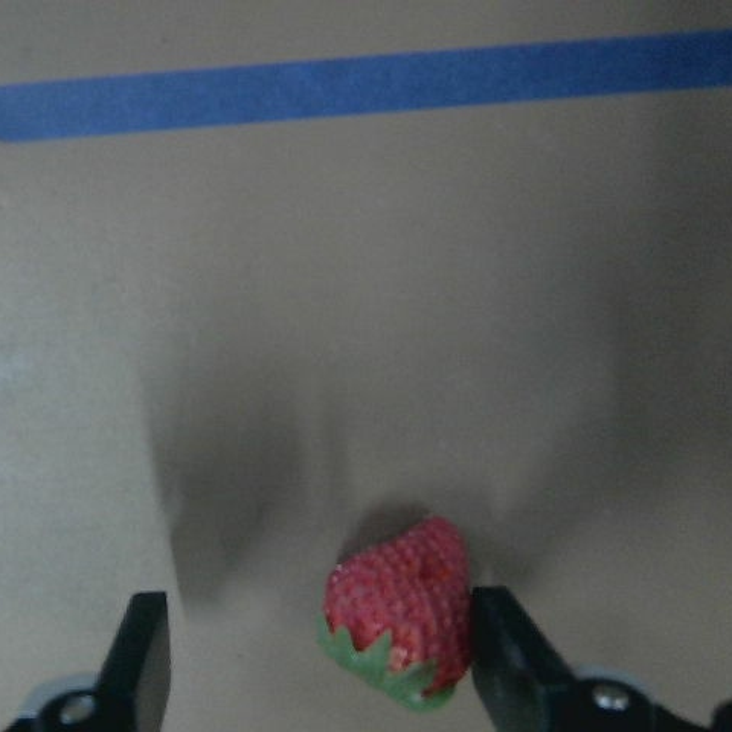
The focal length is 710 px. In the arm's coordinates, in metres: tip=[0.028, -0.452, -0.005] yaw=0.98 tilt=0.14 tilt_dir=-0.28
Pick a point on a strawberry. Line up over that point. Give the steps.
Strawberry: pixel (395, 603)
Going straight down, the gripper lands at: (318, 623)
Gap right in the image ≈ 0.012 m
Gap up in the image ≈ 0.018 m
Image right, in the arm's axes = (cos(yaw), sin(yaw)) = (cos(0.98), sin(0.98)) = (0.557, 0.830)
Image up, in the arm's axes = (-sin(yaw), cos(yaw)) = (-0.830, 0.557)
Move = gap right · image right + gap up · image up = 0.012 · (0.557, 0.830) + 0.018 · (-0.830, 0.557) = (-0.008, 0.020) m
Goal = tip + move = (0.028, -0.452) + (-0.008, 0.020) = (0.020, -0.432) m
Length of the move = √((-0.008)² + 0.020²) = 0.022 m
Lined up already (within 0.02 m)? 0.022 ≥ 0.02, so no
